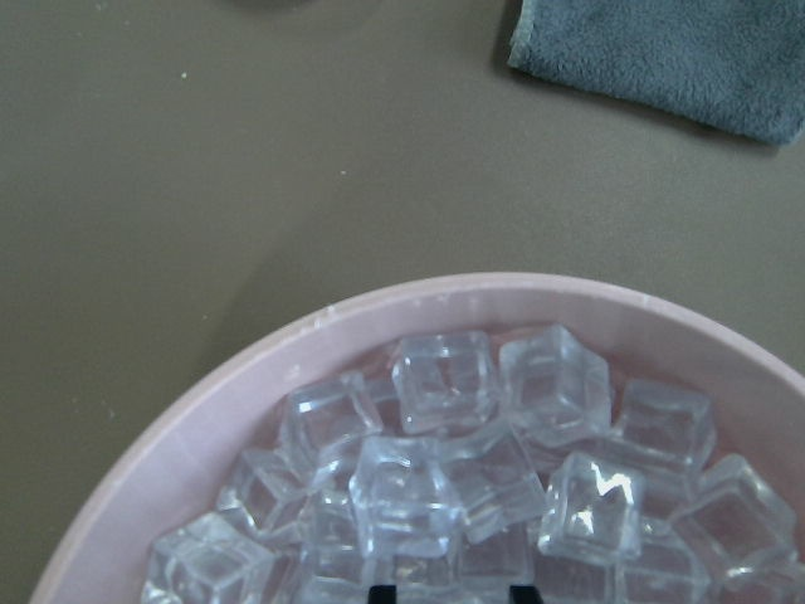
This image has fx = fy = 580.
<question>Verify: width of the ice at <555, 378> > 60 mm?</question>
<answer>no</answer>
